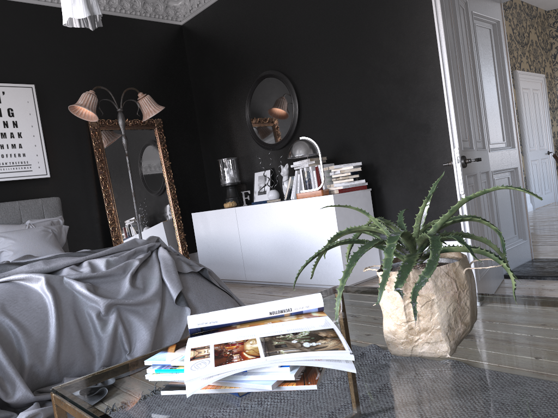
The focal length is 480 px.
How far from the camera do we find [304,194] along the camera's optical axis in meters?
4.64

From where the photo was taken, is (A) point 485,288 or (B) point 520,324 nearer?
(B) point 520,324

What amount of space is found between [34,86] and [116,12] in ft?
4.98

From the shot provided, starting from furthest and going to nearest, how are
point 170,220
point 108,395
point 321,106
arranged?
point 170,220 → point 321,106 → point 108,395

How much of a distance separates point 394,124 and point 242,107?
2270 millimetres

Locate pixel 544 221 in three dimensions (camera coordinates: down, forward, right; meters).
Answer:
(0.05, 7.02, 3.86)

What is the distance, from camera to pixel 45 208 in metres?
5.31

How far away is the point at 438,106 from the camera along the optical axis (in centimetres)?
418

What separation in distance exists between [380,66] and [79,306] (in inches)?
131

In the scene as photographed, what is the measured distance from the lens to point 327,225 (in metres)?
4.44

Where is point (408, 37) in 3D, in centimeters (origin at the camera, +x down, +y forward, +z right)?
(-161, 429, 115)

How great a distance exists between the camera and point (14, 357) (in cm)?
264

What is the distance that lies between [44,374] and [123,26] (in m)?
4.94

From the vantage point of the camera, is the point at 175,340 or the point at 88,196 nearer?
the point at 175,340

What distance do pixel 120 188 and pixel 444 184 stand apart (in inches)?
151

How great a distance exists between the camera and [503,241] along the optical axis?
3.41 feet

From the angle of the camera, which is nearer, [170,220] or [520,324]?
[520,324]

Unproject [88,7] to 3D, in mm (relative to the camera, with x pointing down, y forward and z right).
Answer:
(-937, 2144, -845)

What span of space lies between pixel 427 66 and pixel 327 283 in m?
2.14

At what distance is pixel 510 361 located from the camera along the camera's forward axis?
947 mm

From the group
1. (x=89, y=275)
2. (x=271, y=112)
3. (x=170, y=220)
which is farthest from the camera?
(x=170, y=220)

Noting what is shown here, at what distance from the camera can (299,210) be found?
4683 millimetres

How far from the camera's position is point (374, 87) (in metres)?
4.63
